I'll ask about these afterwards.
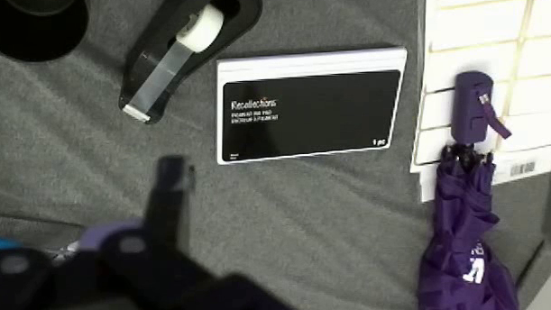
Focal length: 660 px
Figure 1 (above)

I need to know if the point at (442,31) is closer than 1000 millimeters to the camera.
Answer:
Yes.
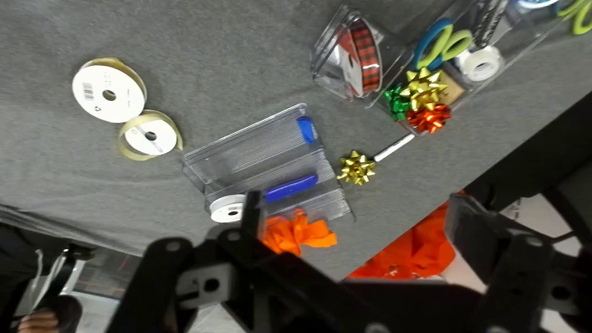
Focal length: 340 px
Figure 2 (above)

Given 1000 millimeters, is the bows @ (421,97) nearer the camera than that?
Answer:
Yes.
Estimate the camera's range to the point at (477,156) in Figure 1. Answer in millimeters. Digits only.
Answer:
789
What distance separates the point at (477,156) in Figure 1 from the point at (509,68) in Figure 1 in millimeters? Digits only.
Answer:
115
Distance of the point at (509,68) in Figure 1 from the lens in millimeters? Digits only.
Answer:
729
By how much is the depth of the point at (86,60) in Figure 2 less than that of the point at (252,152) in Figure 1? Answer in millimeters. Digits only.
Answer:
223
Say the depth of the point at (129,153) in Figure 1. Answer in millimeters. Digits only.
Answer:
688
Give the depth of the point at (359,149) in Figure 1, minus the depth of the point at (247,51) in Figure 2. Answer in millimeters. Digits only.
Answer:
241
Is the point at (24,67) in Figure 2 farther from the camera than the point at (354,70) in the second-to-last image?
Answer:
No.
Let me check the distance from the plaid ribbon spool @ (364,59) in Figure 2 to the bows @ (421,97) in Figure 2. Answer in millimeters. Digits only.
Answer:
139
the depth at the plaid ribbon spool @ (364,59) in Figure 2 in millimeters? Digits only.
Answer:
418
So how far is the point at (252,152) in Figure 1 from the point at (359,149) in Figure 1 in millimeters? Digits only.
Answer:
125
